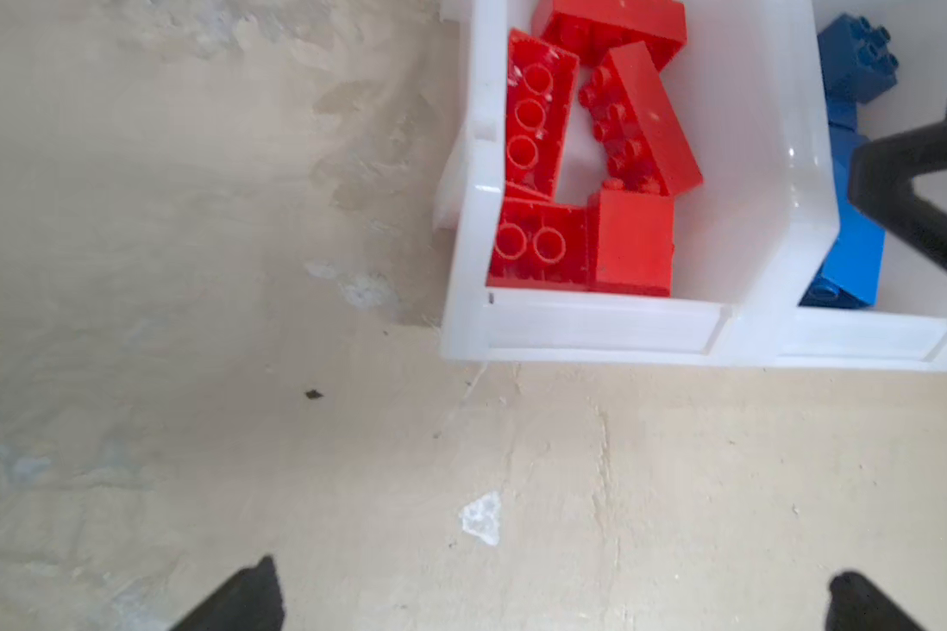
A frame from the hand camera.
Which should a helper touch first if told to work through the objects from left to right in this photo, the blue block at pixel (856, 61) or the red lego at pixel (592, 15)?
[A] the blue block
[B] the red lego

B

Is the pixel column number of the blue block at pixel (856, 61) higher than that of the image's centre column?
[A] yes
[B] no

A

